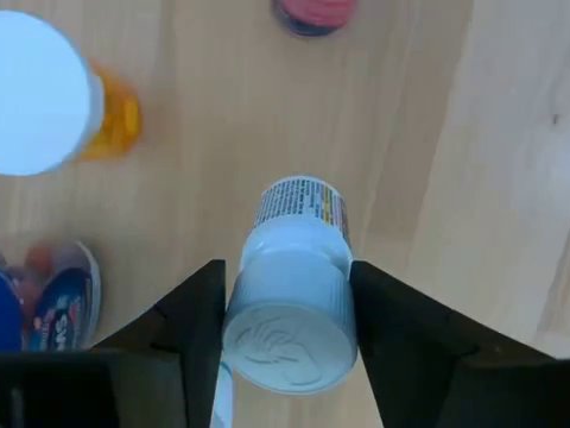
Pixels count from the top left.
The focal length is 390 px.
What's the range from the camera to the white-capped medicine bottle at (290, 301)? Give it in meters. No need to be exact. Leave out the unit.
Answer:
0.08
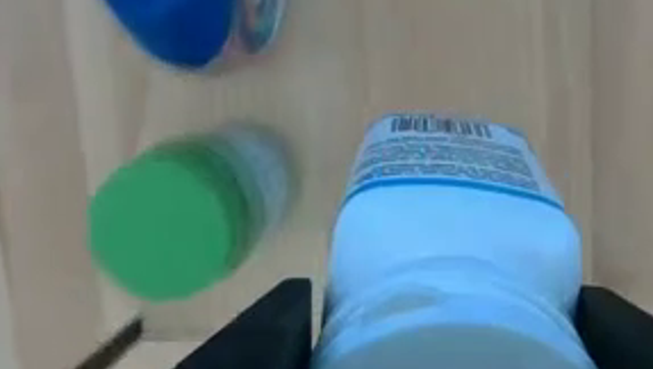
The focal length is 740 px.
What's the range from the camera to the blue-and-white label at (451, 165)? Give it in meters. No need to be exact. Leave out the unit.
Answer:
0.11
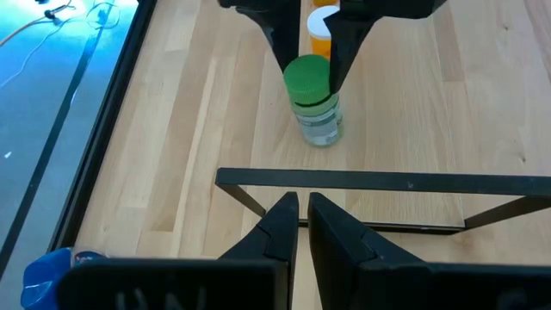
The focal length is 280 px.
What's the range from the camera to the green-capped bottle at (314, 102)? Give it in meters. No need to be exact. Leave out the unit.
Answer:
0.24
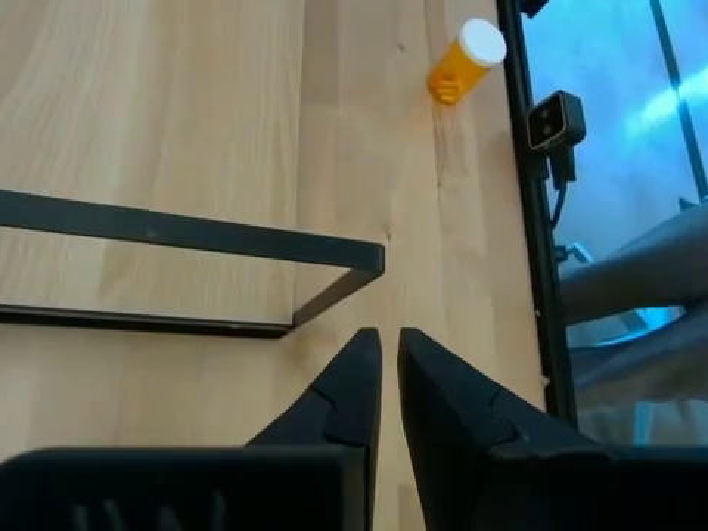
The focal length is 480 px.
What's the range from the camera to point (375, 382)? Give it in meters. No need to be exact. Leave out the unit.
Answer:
0.08
